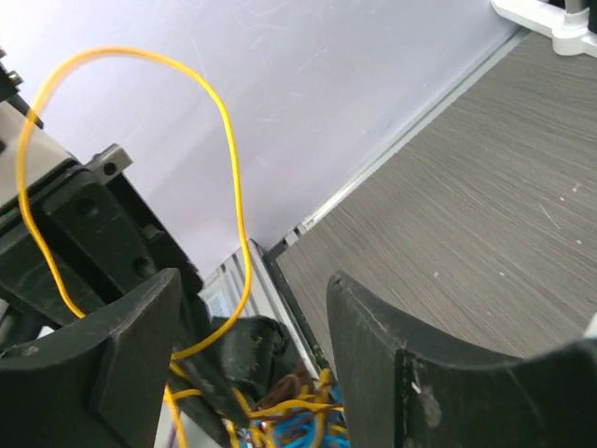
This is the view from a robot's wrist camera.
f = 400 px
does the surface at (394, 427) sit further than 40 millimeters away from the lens yes
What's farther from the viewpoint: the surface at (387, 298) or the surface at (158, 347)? Of the surface at (387, 298) and the surface at (158, 347), the more remote from the camera is the surface at (387, 298).
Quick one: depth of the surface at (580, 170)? Along the camera's viewing axis, the surface at (580, 170) is 457 millimeters out.
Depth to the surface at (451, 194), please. The distance from the camera to the surface at (451, 194) is 539 millimeters.
